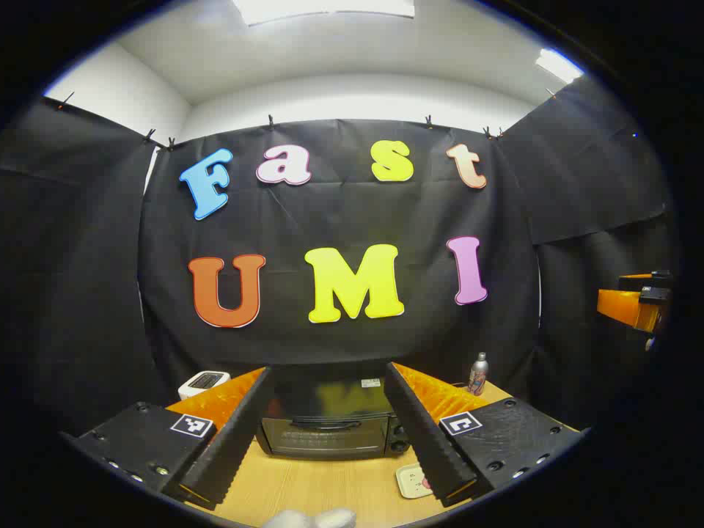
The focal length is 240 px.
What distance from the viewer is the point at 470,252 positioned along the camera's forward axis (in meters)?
0.82

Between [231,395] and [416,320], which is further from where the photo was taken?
[416,320]

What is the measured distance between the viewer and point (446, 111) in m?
0.95

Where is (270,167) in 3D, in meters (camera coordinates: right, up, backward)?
(-0.310, 0.431, -0.805)

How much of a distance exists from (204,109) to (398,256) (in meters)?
1.45

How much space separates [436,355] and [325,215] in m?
0.70

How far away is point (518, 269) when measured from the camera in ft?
2.55

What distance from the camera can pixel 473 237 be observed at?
2.718ft

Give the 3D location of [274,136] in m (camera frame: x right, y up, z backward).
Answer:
(-0.317, 0.630, -0.830)

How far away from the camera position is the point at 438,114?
939 mm

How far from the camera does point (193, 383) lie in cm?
46.8

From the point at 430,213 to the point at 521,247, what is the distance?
427 millimetres

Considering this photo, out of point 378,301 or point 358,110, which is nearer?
point 378,301

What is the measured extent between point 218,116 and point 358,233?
1.09 metres

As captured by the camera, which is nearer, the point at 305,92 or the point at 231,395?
the point at 231,395

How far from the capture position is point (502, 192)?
0.83 meters

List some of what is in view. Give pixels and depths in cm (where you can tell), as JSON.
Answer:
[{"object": "white toaster", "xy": [202, 381], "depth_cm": 49.9}, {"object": "black electric oven", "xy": [329, 429], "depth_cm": 31.8}, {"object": "pale square plate", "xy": [412, 480]}, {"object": "small silver bottle", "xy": [478, 372], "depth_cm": 56.0}, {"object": "wooden table", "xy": [318, 488]}]

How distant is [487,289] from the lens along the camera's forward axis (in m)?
0.80
